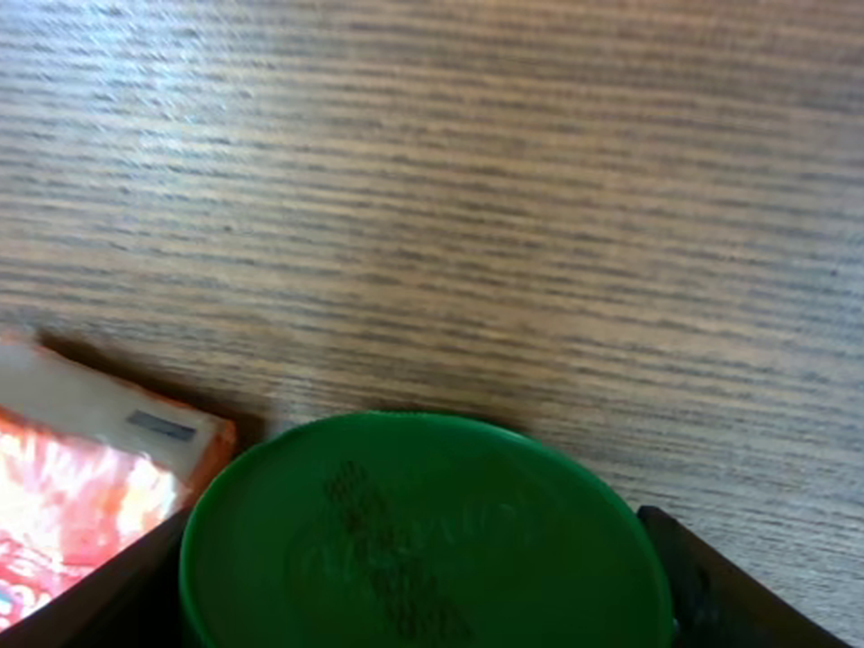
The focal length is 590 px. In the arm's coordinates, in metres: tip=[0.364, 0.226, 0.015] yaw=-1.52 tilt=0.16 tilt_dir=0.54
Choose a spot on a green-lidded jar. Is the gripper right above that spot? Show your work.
Green-lidded jar: pixel (400, 530)
Spot straight below the gripper: (430, 458)
Error right in the picture ~ 0.000 m
Error up in the picture ~ 0.013 m (as if seen from straight overhead; perspective puts the point's pixel below the landing spot)
Picture right, in the arm's axes = (cos(yaw), sin(yaw)) = (cos(-1.52), sin(-1.52)) = (0.051, -0.999)
Picture up, in the arm's axes = (-sin(yaw), cos(yaw)) = (0.999, 0.051)
Move = error right * picture right + error up * picture up = 0.000 * (0.051, -0.999) + 0.013 * (0.999, 0.051) = (0.013, 0.001) m
New position = tip + move = (0.364, 0.226) + (0.013, 0.001) = (0.377, 0.227) m
Length of the move = sqrt(0.013**2 + 0.001**2) = 0.013 m
Lined up (within 0.02 m)? 0.013 < 0.02, so yes
